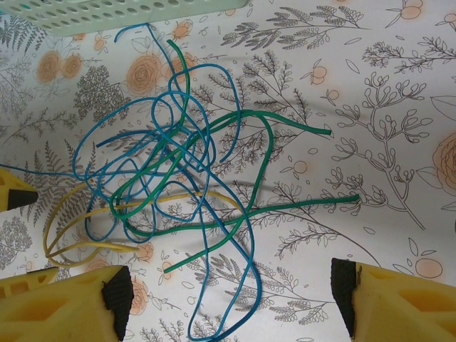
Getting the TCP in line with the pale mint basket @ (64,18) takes 0.164 meters left and 0.094 meters up.
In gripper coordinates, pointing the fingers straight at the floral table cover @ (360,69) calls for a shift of 0.088 meters right and 0.055 meters up.
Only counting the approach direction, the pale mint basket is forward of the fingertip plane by 0.243 meters.
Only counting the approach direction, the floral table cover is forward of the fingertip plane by 0.129 meters.
